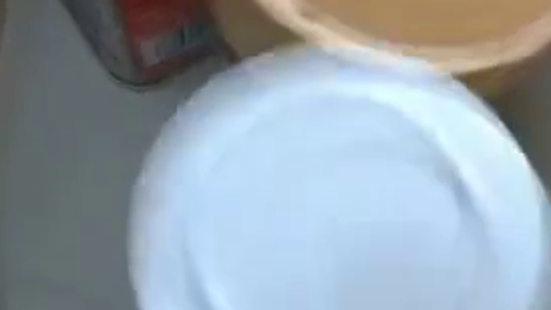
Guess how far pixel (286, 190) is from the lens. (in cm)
From where the picture was taken, pixel (286, 190) is about 7.2 centimeters away.

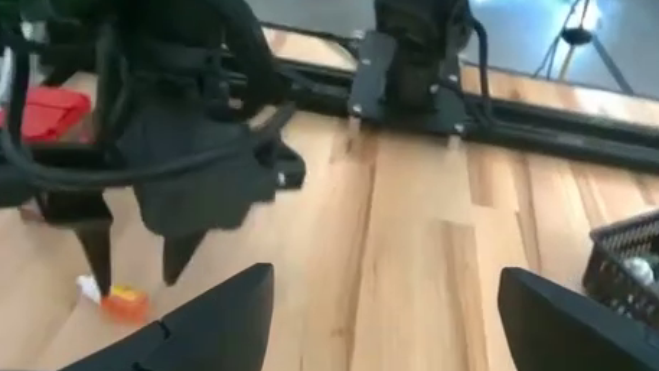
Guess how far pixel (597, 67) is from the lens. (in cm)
From where the picture was taken, pixel (597, 67) is about 278.1 centimeters away.

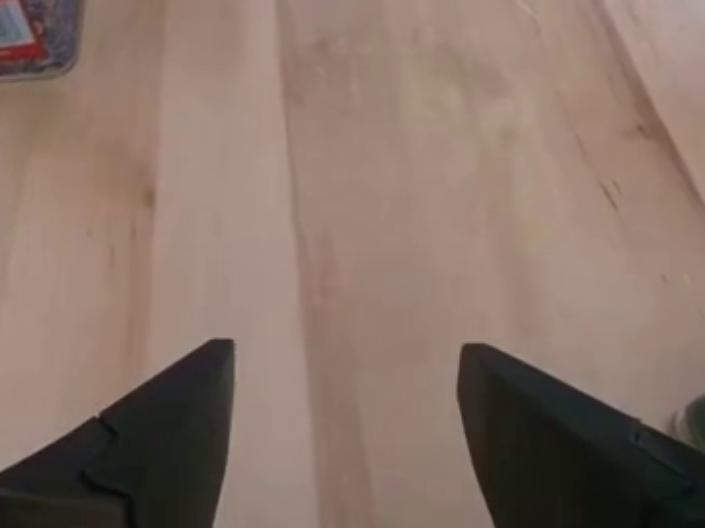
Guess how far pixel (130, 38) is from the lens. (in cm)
From where the picture was taken, pixel (130, 38) is about 24.7 centimeters away.

